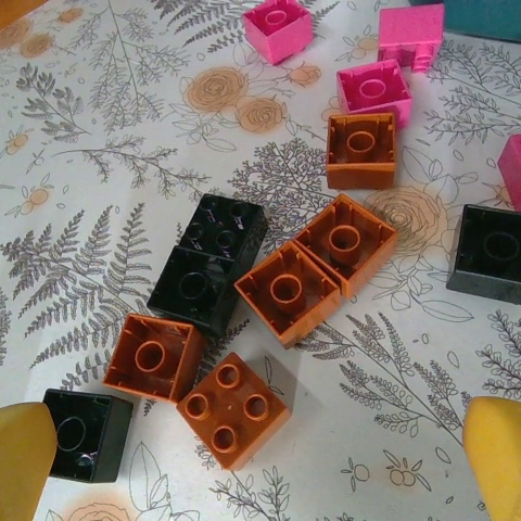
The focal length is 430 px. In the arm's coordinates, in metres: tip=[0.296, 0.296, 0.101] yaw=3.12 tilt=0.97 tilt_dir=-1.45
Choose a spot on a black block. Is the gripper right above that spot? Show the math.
Black block: pixel (503, 244)
Spot straight below the gripper: (300, 455)
Offset right in the image ≈ 0.087 m
Offset up in the image ≈ 0.071 m
Image right, in the arm's axes = (cos(yaw), sin(yaw)) = (cos(3.12), sin(3.12)) = (-1.000, 0.022)
Image up, in the arm's axes = (-sin(yaw), cos(yaw)) = (-0.022, -1.000)
Move = offset right × image right + offset up × image up = 0.087 × (-1.000, 0.022) + 0.071 × (-0.022, -1.000) = (-0.089, -0.069) m
Target = tip + move = (0.296, 0.296) + (-0.089, -0.069) = (0.207, 0.227) m
Distance to move = √((-0.089)² + (-0.069)²) = 0.113 m
Lined up (within 0.02 m)? 0.113 ≥ 0.02, so no
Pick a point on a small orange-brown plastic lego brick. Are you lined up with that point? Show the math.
Small orange-brown plastic lego brick: pixel (232, 411)
Spot straight below the gripper: (300, 455)
Offset right in the image ≈ -0.022 m
Offset up in the image ≈ 0.014 m
Image right, in the arm's axes = (cos(yaw), sin(yaw)) = (cos(3.12), sin(3.12)) = (-1.000, 0.022)
Image up, in the arm's axes = (-sin(yaw), cos(yaw)) = (-0.022, -1.000)
Move = offset right × image right + offset up × image up = -0.022 × (-1.000, 0.022) + 0.014 × (-0.022, -1.000) = (0.022, -0.014) m
Target = tip + move = (0.296, 0.296) + (0.022, -0.014) = (0.318, 0.282) m
Distance to move = √(0.022² + (-0.014)²) = 0.026 m
Lined up (within 0.02 m)? 0.026 ≥ 0.02, so no
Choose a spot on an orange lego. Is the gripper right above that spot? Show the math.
Orange lego: pixel (360, 138)
Spot straight below the gripper: (300, 455)
Offset right in the image ≈ 0.041 m
Offset up in the image ≈ 0.137 m
Image right, in the arm's axes = (cos(yaw), sin(yaw)) = (cos(3.12), sin(3.12)) = (-1.000, 0.022)
Image up, in the arm's axes = (-sin(yaw), cos(yaw)) = (-0.022, -1.000)
Move = offset right × image right + offset up × image up = 0.041 × (-1.000, 0.022) + 0.137 × (-0.022, -1.000) = (-0.044, -0.136) m
Target = tip + move = (0.296, 0.296) + (-0.044, -0.136) = (0.252, 0.160) m
Distance to move = √((-0.044)² + (-0.136)²) = 0.143 m
Lined up (within 0.02 m)? 0.143 ≥ 0.02, so no
